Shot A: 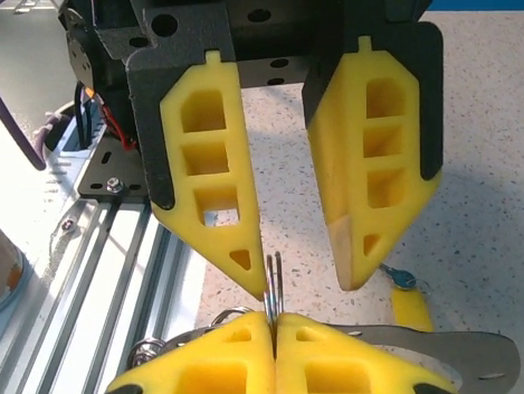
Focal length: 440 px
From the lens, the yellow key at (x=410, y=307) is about 12 inches away.
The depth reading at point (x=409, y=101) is 4 inches.
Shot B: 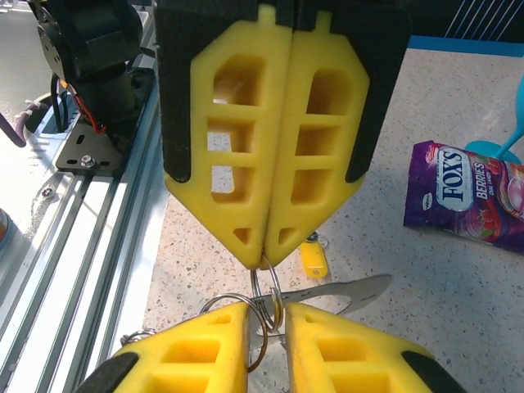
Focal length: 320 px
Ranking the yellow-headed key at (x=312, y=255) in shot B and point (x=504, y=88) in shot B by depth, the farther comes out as point (x=504, y=88) in shot B.
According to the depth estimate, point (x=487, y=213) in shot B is 13 inches from the camera.
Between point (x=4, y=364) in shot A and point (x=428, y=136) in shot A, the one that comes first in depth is point (x=428, y=136) in shot A.
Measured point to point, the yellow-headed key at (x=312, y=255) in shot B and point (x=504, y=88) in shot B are 19 inches apart.
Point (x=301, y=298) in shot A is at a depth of 12 inches.
